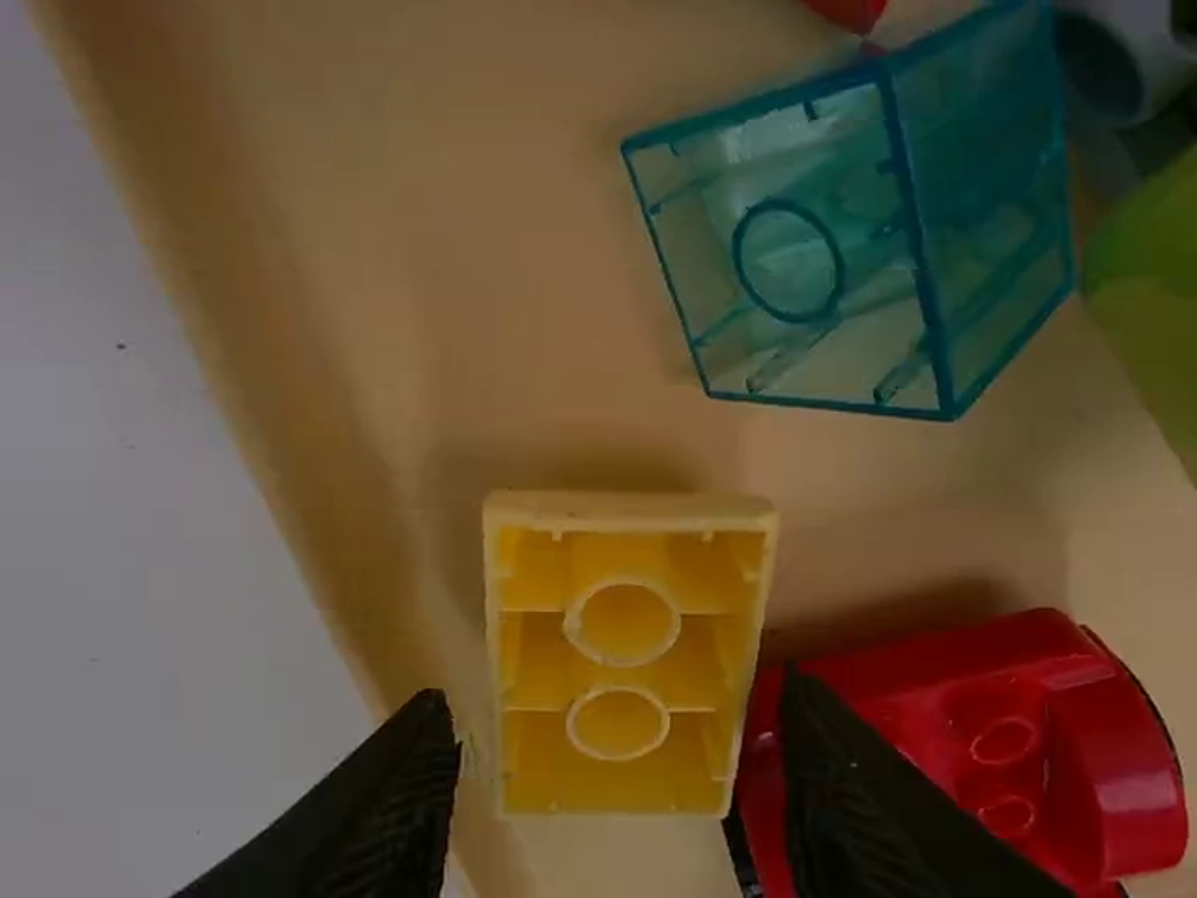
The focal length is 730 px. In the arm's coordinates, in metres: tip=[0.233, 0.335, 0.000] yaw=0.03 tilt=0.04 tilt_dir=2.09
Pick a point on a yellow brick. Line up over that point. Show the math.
Yellow brick: pixel (625, 747)
Going straight down, the gripper lands at: (618, 721)
Gap right in the image ≈ 0.001 m
Gap up in the image ≈ -0.001 m
Image right, in the arm's axes = (cos(yaw), sin(yaw)) = (cos(0.03), sin(0.03)) = (1.000, 0.030)
Image up, in the arm's axes = (-sin(yaw), cos(yaw)) = (-0.030, 1.000)
Move = gap right × image right + gap up × image up = 0.001 × (1.000, 0.030) + (-0.001) × (-0.030, 1.000) = (0.001, -0.001) m
New position = tip + move = (0.233, 0.335) + (0.001, -0.001) = (0.234, 0.334) m
Length of the move = √(0.001² + (-0.001)²) = 0.001 m
Lined up before moving (within 0.02 m)? 0.001 < 0.02, so yes
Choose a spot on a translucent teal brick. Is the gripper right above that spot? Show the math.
Translucent teal brick: pixel (803, 264)
Going straight down, the gripper lands at: (618, 721)
Gap right in the image ≈ 0.019 m
Gap up in the image ≈ 0.057 m
Image right, in the arm's axes = (cos(yaw), sin(yaw)) = (cos(0.03), sin(0.03)) = (1.000, 0.030)
Image up, in the arm's axes = (-sin(yaw), cos(yaw)) = (-0.030, 1.000)
Move = gap right × image right + gap up × image up = 0.019 × (1.000, 0.030) + 0.057 × (-0.030, 1.000) = (0.017, 0.058) m
New position = tip + move = (0.233, 0.335) + (0.017, 0.058) = (0.250, 0.393) m
Length of the move = √(0.017² + 0.058²) = 0.060 m
Lined up (within 0.02 m)? 0.060 ≥ 0.02, so no
